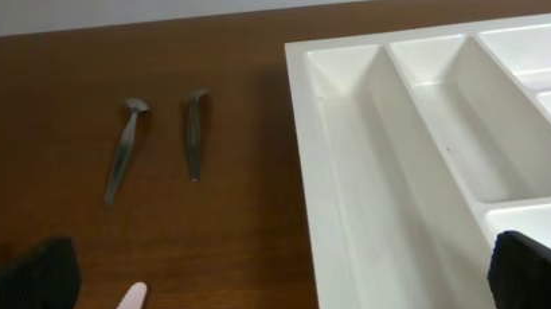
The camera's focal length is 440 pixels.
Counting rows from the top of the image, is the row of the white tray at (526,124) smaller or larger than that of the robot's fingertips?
The row number is smaller for the white tray at (526,124).
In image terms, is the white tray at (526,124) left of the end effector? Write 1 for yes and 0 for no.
0
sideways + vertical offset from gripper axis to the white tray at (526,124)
The alignment correction needed for the white tray at (526,124) in gripper coordinates is 17.6cm to the right and 8.3cm down.
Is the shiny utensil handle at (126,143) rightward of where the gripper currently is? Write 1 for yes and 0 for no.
0
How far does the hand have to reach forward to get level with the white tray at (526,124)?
21.2cm from the fingertips.
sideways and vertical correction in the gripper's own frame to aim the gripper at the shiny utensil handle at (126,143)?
The gripper should go 14.6cm to the left and 13.4cm down.
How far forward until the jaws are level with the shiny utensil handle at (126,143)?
That'd be 26.8cm.
